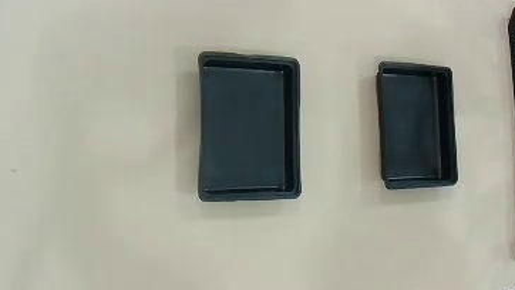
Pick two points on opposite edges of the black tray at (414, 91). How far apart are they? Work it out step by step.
True span ≈ 18.9 cm
Edges: (413, 64), (420, 186)
Apparent span = sqrt((420 - 413)^2 + (186 - 64)^2) = 122 px
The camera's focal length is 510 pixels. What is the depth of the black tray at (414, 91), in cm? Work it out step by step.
Depth = focal length * true span / apparent span = 510 * 18.9 / 122 = 79.0 cm
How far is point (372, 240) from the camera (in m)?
0.771
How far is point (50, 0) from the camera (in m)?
0.556
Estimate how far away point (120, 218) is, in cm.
62.1
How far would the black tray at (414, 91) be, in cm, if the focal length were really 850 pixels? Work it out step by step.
Depth = focal length * true span / apparent span = 850 * 18.9 / 122 = 131.7 cm
